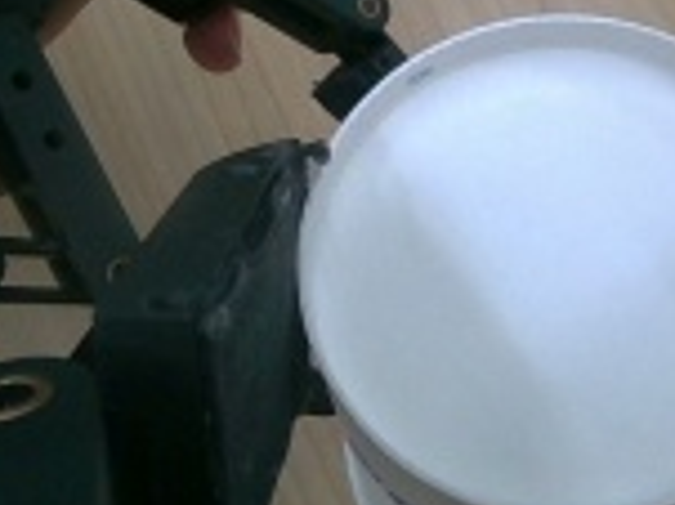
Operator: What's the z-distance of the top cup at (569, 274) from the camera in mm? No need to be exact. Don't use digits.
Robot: Eighty-eight millimetres
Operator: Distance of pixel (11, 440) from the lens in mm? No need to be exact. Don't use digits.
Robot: Sixty-eight millimetres
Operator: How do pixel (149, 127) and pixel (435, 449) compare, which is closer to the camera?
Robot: Pixel (435, 449)
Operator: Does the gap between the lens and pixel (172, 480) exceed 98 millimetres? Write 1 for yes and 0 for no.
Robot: 0
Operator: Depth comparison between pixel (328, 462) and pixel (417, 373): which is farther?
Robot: Pixel (328, 462)
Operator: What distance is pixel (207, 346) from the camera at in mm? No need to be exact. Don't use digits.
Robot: Seventy-one millimetres
